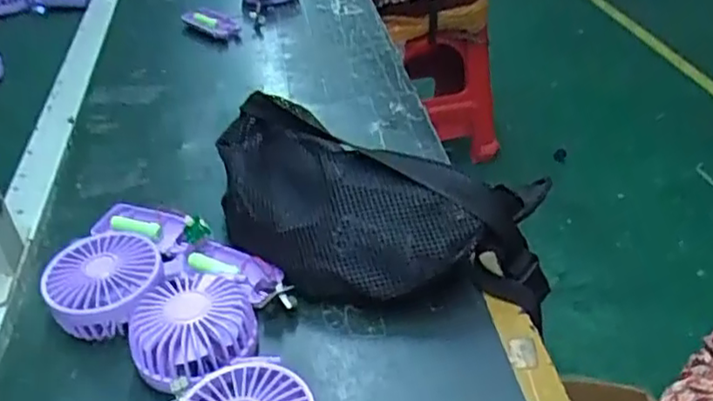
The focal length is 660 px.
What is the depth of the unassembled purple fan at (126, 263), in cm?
53.2
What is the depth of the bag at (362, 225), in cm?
52.7
